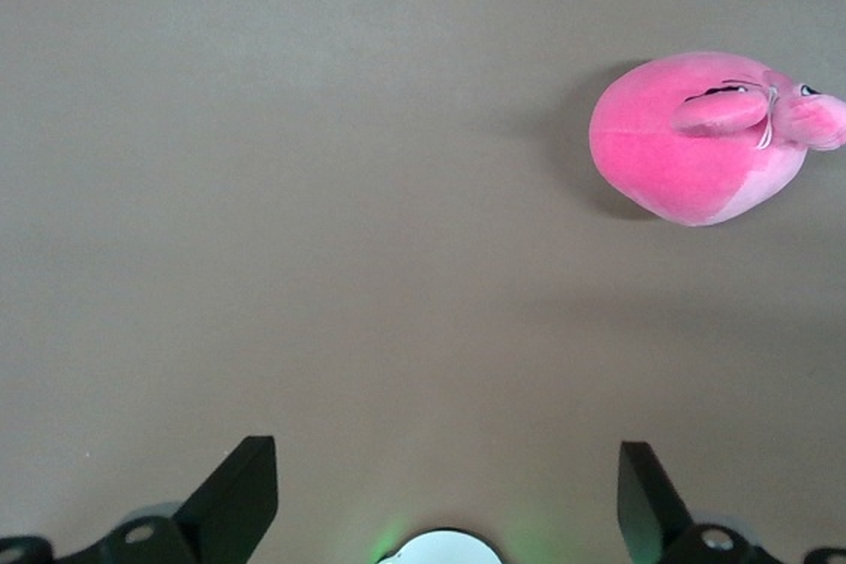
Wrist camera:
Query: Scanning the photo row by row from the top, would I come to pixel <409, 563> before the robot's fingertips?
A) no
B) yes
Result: A
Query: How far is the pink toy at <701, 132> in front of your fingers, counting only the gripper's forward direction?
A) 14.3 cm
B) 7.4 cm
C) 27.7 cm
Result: C
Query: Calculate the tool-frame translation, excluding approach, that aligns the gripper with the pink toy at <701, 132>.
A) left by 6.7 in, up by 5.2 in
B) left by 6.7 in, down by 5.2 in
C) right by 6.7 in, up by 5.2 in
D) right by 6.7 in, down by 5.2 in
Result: C
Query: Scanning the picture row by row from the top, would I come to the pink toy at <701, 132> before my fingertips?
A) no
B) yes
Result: B
